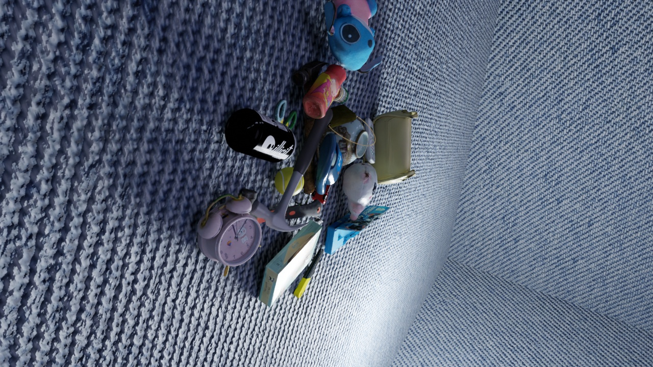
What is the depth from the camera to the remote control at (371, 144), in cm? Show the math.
Edge pixels: (369, 118), (370, 163)
True size across the view ≈ 13.4 cm
Size in pixels = √((370 − 369)² + (163 − 118)²) = 45 px
Focal length ≈ 470 px
Distance = focal length × true size / size in pixels = 470 × 13.4 / 45 = 140.0 cm
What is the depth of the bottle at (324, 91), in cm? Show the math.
Edge pixels: (341, 66), (308, 115)
True size across the view ≈ 12.9 cm
Size in pixels = √((341 − 308)² + (115 − 66)²) = 59 px
Distance = focal length × true size / size in pixels = 470 × 12.9 / 59 = 102.8 cm
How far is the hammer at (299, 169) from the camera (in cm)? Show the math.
Edge pixels: (331, 110), (252, 215)
True size across the view ≈ 28.4 cm
Size in pixels = √((331 − 252)² + (215 − 110)²) = 131 px
Distance = focal length × true size / size in pixels = 470 × 28.4 / 131 = 101.9 cm
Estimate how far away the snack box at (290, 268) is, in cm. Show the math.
Edge pixels: (321, 228), (258, 297)
True size across the view ≈ 23.3 cm
Size in pixels = √((321 − 258)² + (297 − 228)²) = 93 px
Distance = focal length × true size / size in pixels = 470 × 23.3 / 93 = 117.8 cm
